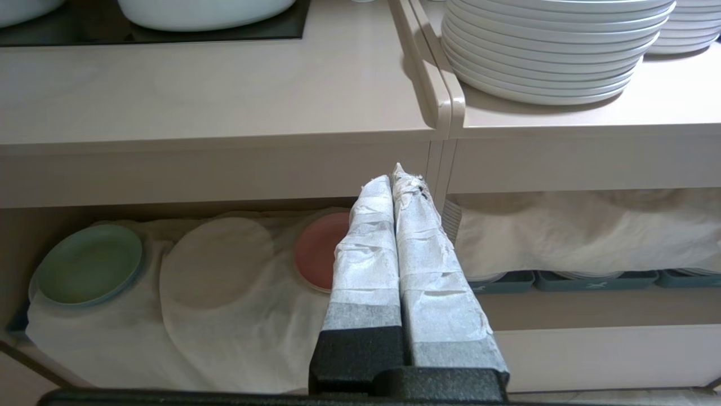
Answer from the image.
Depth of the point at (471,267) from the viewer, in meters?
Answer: 0.713 m
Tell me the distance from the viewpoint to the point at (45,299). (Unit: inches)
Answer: 28.3 in
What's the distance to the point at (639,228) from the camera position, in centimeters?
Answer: 67.5 cm
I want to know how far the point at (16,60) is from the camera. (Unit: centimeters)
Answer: 52.2 cm
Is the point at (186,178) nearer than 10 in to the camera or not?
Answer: no
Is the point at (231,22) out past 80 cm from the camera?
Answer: no
